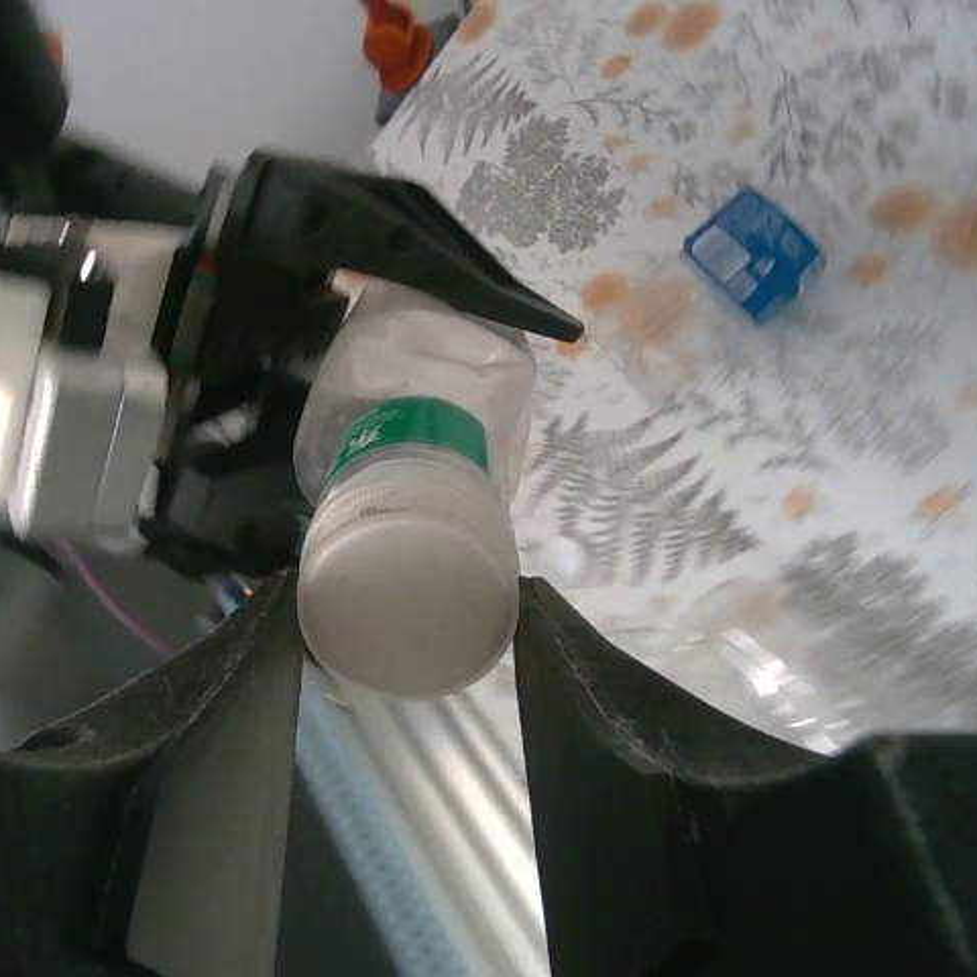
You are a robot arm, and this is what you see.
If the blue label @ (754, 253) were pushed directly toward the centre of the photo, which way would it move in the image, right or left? left
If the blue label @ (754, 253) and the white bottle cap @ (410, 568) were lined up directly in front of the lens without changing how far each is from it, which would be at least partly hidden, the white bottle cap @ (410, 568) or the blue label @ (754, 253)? the blue label
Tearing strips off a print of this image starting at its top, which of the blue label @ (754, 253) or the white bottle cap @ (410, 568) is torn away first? the blue label
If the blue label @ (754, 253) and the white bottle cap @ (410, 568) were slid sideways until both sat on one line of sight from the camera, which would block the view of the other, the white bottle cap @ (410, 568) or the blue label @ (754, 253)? the white bottle cap
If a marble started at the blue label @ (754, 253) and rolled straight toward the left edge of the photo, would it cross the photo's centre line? yes
